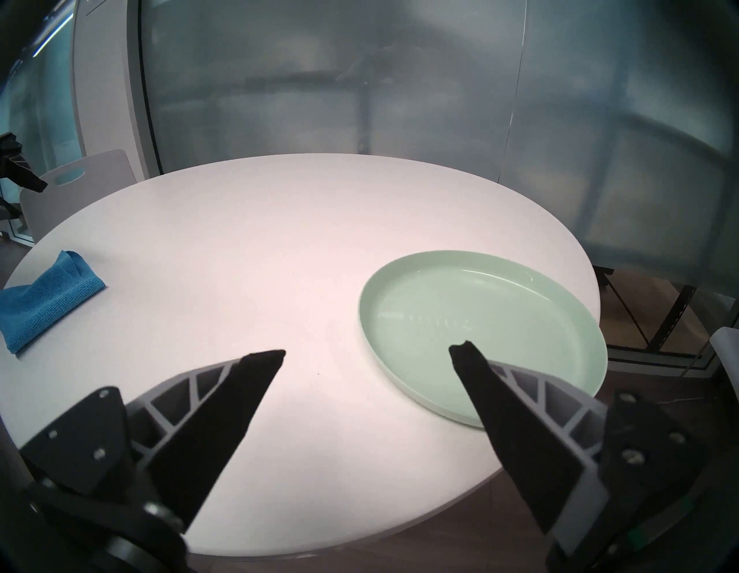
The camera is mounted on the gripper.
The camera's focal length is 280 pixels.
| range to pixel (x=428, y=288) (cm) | 26 |
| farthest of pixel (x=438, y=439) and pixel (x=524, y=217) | pixel (x=524, y=217) |
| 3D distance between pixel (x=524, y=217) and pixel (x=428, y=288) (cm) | 28 |
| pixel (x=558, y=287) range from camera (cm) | 24 |
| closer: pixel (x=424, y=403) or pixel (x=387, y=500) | pixel (x=387, y=500) |
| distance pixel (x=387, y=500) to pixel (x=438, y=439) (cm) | 4 |
